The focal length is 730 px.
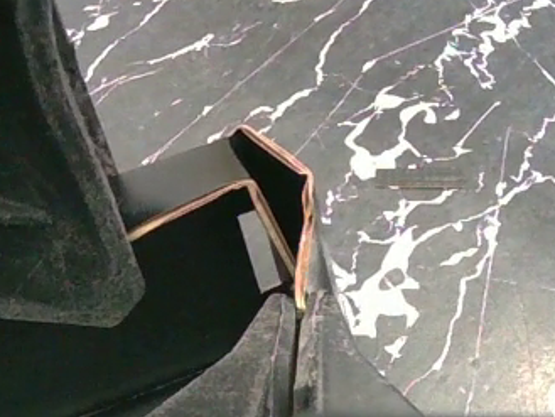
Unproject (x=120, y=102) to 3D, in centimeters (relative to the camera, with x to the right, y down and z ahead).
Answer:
(-5.8, -3.9, 27.9)

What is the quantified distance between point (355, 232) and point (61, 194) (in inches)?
5.07

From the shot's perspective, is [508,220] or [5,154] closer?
[5,154]

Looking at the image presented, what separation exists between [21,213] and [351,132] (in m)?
0.157

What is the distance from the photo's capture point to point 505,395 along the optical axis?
0.654 feet

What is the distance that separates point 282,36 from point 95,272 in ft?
0.581

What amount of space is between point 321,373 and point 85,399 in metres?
0.109

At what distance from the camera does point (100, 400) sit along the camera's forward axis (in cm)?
19.2

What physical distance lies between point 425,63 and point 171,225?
0.516 ft

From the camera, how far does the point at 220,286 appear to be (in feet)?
0.558

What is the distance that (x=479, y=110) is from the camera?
25.9 cm

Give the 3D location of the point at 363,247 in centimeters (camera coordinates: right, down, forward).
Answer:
(2.8, 1.2, 23.2)

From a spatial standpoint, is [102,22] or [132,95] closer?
[132,95]

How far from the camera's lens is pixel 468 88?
0.265 meters

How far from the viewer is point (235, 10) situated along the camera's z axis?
302mm

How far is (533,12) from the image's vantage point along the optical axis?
0.935ft

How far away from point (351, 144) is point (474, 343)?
84 millimetres

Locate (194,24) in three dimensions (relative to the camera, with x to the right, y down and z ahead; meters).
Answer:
(-0.032, -0.074, 0.300)

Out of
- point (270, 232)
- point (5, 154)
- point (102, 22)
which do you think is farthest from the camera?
point (102, 22)

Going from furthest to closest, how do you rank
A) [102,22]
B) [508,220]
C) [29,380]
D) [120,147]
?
[102,22], [120,147], [508,220], [29,380]

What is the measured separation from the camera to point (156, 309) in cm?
17.4

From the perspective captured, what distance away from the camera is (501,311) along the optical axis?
21.3cm
